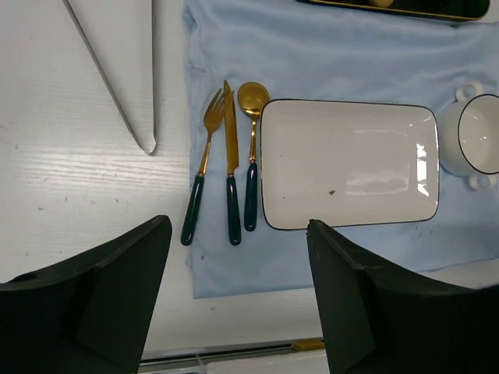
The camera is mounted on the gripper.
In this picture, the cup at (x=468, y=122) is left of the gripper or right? right
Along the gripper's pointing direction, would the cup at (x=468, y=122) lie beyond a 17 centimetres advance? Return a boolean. True
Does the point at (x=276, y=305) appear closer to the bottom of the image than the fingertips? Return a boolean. True
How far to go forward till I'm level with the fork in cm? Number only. 21.6
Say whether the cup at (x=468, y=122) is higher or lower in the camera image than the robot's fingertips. Higher
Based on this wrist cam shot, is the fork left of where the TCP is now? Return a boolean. True
